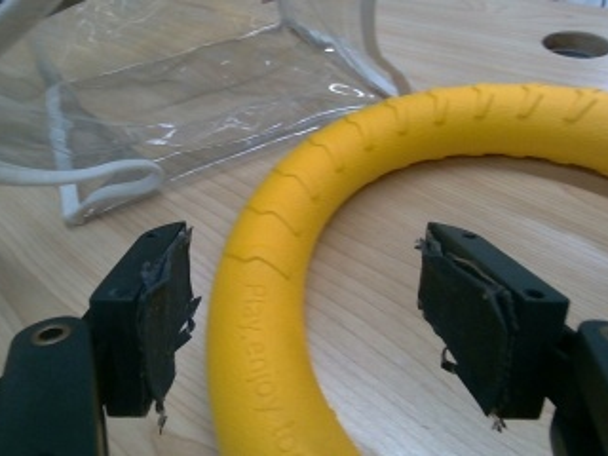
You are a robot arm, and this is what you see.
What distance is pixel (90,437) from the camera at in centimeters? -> 4.6
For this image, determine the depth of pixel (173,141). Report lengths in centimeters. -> 29.3
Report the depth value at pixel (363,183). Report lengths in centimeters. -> 23.2
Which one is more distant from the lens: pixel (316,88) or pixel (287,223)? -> pixel (316,88)
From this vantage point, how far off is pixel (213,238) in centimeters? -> 23.1
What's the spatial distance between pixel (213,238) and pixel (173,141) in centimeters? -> 10.2
